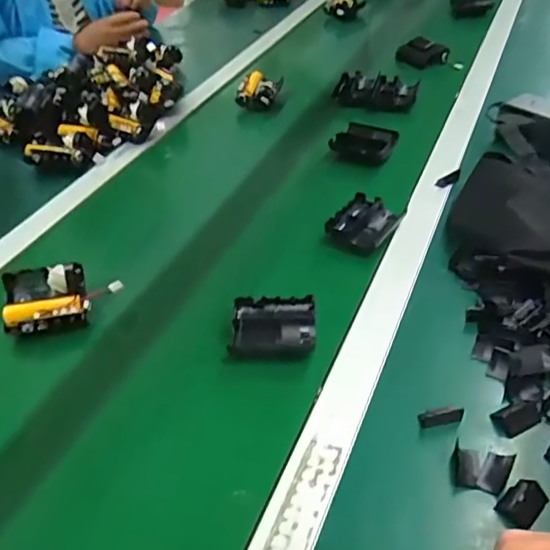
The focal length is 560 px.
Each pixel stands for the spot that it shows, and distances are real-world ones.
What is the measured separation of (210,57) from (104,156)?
1.937 ft

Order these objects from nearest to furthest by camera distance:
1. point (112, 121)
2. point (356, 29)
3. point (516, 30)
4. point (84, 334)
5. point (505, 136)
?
point (84, 334) → point (505, 136) → point (112, 121) → point (516, 30) → point (356, 29)

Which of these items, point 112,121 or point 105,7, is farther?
point 105,7

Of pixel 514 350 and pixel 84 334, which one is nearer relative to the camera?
pixel 514 350

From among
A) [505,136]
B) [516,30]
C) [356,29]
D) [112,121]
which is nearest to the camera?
[505,136]

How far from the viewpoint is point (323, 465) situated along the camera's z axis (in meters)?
0.425

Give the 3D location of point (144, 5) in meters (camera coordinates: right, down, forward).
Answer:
(-0.262, -0.541, 1.154)

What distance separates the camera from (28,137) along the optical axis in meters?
0.868

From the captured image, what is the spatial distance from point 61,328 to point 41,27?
0.772 meters

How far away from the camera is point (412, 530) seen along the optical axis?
0.606m

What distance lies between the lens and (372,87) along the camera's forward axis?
925mm

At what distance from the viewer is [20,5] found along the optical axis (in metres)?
1.053

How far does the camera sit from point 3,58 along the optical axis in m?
1.029

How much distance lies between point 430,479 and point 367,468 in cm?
6.9

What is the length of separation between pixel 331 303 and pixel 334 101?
37.3cm

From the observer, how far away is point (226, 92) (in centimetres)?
96.8

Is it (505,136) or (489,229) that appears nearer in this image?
(489,229)

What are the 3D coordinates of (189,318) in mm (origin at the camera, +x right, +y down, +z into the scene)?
(-88, 45, 581)

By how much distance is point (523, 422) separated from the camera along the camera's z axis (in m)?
0.445

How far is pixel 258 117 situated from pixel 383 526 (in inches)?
26.34

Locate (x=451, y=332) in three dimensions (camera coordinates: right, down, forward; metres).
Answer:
(0.173, 0.057, 0.549)

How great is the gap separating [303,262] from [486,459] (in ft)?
1.198

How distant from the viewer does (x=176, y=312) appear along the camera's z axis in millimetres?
579
